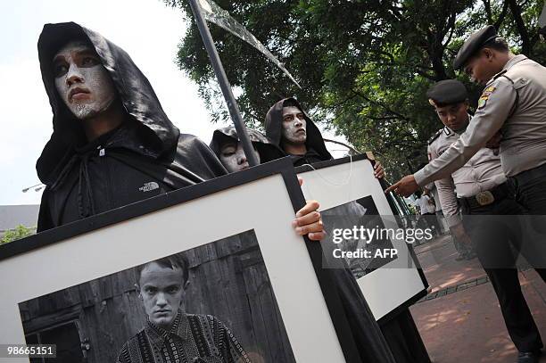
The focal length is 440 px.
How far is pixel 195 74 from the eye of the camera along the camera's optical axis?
46.0 feet

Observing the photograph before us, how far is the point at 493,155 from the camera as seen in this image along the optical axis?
2.91 meters

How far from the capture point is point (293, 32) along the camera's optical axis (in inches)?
472

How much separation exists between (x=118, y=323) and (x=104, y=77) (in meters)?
1.21

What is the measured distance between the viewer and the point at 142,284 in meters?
1.37

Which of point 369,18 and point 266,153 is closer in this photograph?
point 266,153

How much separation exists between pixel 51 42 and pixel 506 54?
237 cm

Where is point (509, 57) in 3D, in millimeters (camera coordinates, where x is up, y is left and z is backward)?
(686, -1311, -2434)

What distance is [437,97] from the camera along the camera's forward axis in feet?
9.77

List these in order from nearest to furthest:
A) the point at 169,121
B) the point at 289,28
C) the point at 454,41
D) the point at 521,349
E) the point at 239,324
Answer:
the point at 239,324 < the point at 169,121 < the point at 521,349 < the point at 289,28 < the point at 454,41

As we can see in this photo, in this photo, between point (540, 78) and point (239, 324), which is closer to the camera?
point (239, 324)

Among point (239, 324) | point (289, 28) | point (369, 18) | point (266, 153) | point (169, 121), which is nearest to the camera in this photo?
point (239, 324)

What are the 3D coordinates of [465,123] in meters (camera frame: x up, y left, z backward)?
(0.41, -1.37, -3.13)

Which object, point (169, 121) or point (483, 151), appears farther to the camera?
point (483, 151)

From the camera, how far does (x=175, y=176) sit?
1.96m

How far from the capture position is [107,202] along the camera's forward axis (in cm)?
190

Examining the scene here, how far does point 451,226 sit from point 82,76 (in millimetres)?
2703

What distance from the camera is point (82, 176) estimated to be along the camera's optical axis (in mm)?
1996

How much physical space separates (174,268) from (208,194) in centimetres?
26

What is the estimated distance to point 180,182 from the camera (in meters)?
1.96

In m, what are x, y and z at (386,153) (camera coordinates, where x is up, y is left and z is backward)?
(0.99, -4.07, -15.73)

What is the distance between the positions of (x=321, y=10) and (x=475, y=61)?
250 inches

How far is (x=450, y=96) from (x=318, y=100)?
11.0 m
